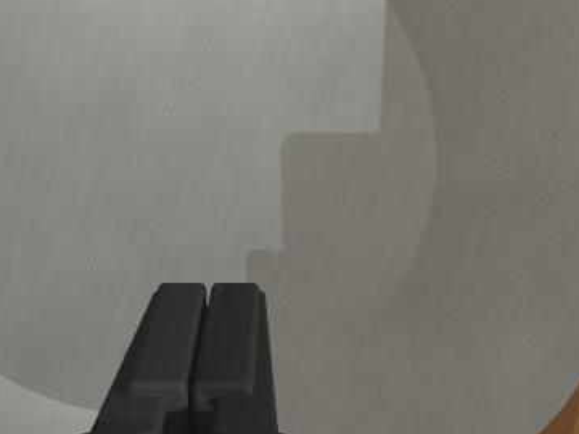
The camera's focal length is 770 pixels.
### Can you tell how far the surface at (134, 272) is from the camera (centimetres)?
approximately 21.5 centimetres

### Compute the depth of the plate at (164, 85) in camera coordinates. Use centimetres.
approximately 19.5 centimetres

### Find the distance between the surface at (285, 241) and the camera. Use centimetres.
approximately 21.3 centimetres

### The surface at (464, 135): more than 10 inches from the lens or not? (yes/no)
no

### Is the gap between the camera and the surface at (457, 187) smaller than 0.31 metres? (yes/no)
yes

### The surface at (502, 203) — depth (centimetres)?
approximately 20.4 centimetres

